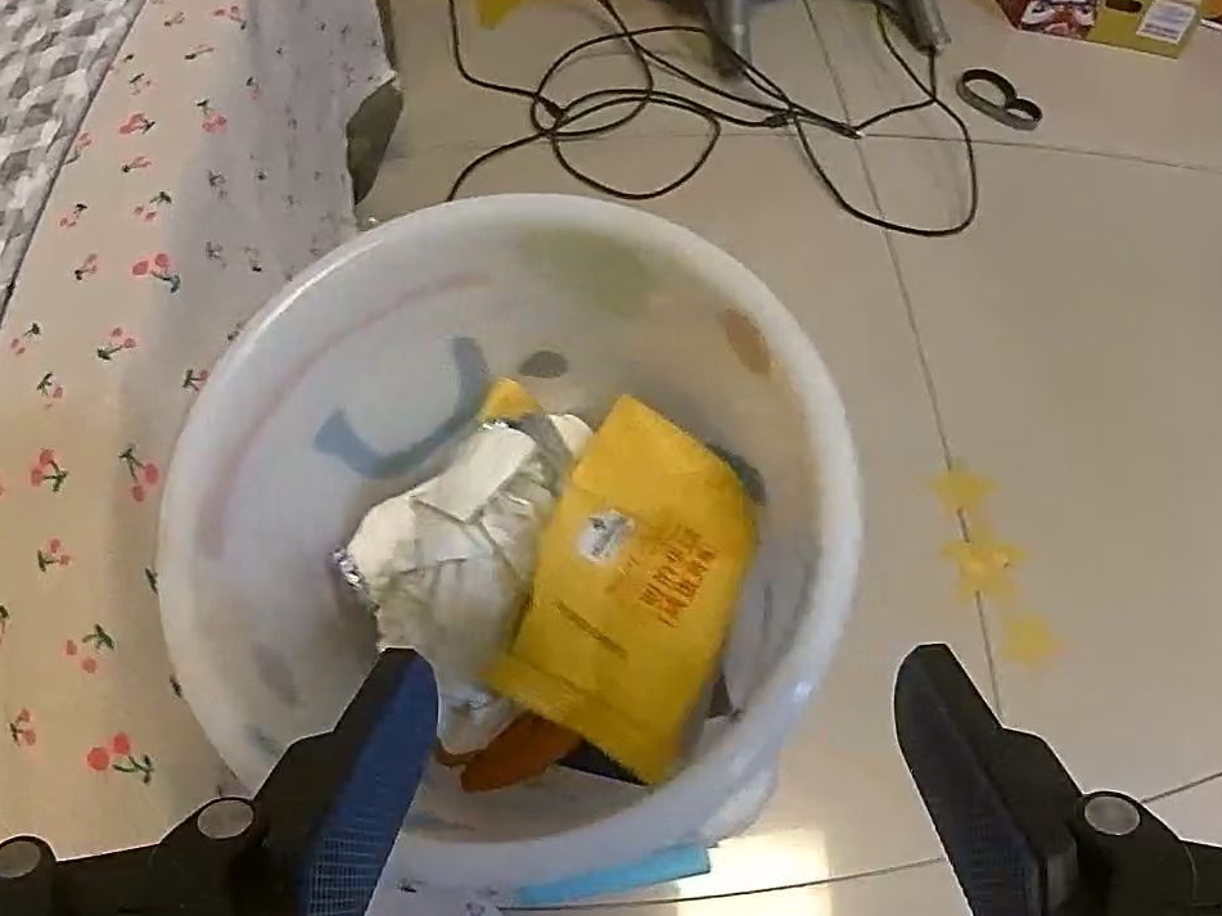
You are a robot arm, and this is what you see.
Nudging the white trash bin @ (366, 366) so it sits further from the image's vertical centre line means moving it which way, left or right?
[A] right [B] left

B

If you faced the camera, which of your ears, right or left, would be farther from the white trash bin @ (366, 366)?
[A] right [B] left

B

